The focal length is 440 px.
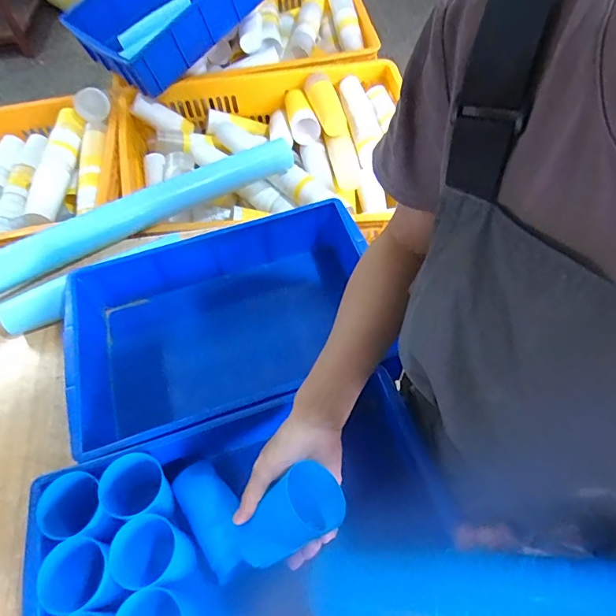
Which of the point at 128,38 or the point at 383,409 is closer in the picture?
the point at 383,409

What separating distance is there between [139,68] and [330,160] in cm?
44.2

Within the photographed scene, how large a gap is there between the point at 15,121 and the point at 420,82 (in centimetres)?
106.0

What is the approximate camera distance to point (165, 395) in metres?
0.61

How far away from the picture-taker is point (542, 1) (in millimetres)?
211

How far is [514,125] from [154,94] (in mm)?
963

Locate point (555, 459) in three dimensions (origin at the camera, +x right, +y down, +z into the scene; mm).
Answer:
(136, 83, 244)

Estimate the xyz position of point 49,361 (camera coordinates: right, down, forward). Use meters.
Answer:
(-0.385, 0.079, 0.660)

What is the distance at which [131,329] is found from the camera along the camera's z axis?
66.8 centimetres

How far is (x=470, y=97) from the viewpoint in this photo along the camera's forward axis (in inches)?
9.21

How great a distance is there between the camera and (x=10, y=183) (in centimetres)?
92.4

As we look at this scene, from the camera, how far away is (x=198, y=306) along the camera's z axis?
0.68 meters

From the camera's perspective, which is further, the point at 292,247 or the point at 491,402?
the point at 292,247

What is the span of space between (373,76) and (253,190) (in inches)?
16.01

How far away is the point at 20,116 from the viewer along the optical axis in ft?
3.27

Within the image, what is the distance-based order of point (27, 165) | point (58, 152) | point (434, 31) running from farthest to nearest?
point (27, 165) → point (58, 152) → point (434, 31)

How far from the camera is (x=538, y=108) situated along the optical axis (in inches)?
8.59

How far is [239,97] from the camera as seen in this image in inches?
41.06

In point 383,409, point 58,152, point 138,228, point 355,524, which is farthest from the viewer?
point 58,152

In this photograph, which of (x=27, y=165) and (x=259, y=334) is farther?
(x=27, y=165)

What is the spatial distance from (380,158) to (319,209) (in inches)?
12.17

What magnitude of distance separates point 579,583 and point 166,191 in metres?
0.75

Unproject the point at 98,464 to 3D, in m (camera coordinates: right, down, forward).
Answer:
(-0.225, 0.167, 0.475)
